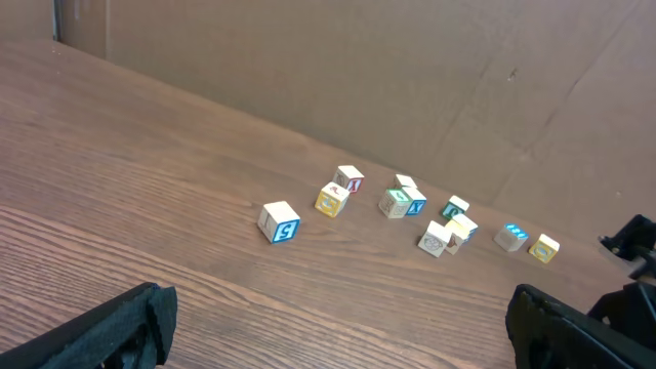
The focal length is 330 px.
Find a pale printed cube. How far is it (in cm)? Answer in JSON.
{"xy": [350, 178], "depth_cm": 47.0}
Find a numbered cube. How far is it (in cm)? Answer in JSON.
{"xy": [279, 221], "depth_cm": 33.8}
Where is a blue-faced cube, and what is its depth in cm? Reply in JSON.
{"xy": [510, 237], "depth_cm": 50.7}
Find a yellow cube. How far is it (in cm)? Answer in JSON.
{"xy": [543, 250], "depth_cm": 52.1}
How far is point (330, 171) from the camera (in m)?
0.533
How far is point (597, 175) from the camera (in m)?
0.592
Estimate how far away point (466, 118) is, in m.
0.577
